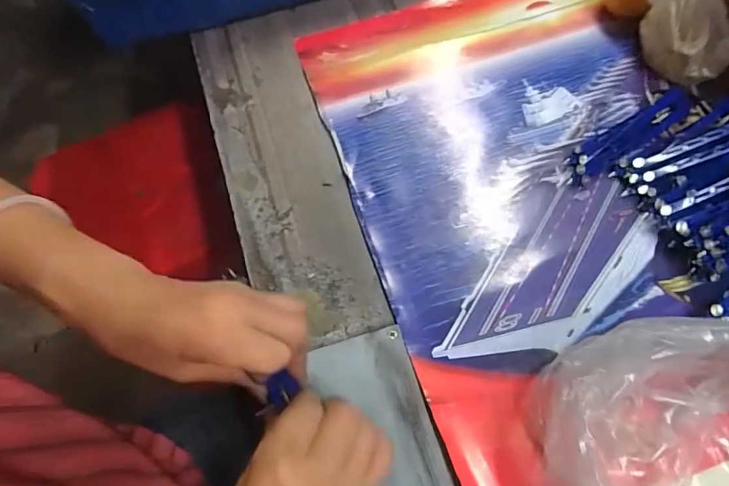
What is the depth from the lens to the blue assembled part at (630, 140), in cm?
36.9
